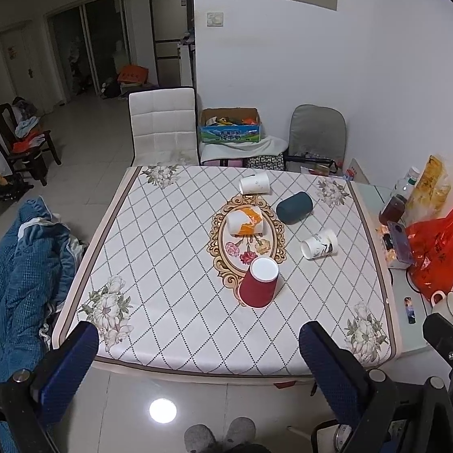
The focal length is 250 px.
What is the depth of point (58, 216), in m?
1.245
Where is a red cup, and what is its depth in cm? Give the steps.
Location: (259, 283)
Edge pixels: (244, 274), (276, 290)
Apparent size = √((276 − 244)² + (290 − 274)²) = 36 px
Physical size ≈ 7.7 cm
Depth = focal length × physical size / apparent size = 250 × 7.7 / 36 = 53.5 cm
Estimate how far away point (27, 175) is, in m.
2.206
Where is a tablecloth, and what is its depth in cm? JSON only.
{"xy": [155, 259], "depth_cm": 65.4}
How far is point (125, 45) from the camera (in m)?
2.996
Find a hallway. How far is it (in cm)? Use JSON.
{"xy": [99, 57], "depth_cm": 316.5}
